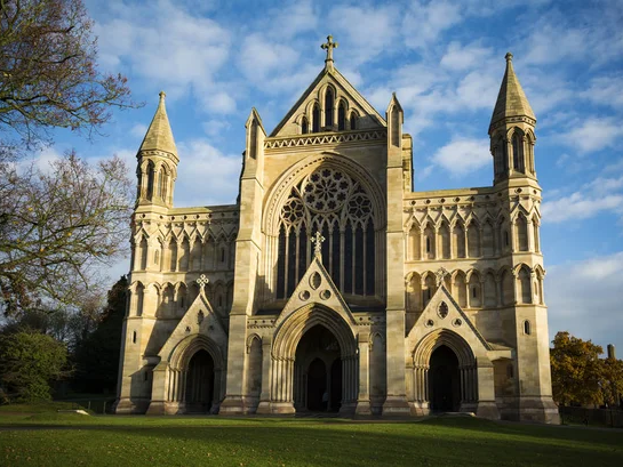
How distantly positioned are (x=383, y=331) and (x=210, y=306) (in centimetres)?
952

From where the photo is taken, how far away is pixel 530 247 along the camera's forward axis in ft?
113

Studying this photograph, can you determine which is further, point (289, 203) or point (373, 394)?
point (289, 203)

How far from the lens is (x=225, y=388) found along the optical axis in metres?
35.0

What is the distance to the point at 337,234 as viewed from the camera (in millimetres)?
38268

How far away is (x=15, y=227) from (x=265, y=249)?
25.6 meters

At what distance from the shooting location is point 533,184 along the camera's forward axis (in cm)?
3566

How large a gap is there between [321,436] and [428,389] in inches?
665

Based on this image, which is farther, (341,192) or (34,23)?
(341,192)

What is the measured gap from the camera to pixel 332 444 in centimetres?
1681

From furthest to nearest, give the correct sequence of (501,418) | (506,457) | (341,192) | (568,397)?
(568,397) → (341,192) → (501,418) → (506,457)

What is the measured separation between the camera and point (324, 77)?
41744 mm

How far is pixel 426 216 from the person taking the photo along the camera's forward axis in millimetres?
36997

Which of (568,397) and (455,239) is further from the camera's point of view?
(568,397)

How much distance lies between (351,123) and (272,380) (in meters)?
15.5

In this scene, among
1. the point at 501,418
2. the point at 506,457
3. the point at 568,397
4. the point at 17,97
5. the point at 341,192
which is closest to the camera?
the point at 17,97

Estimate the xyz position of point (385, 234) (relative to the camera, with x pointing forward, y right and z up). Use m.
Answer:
(36.05, 3.90, -0.06)

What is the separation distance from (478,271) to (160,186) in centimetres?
1895

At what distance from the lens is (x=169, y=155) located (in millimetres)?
41282

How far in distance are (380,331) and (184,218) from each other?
1392 cm

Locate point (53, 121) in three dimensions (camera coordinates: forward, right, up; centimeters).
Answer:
(1283, -479, 208)

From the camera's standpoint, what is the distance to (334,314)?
112ft

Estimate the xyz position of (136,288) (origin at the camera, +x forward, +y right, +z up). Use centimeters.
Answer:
(3905, -989, -310)
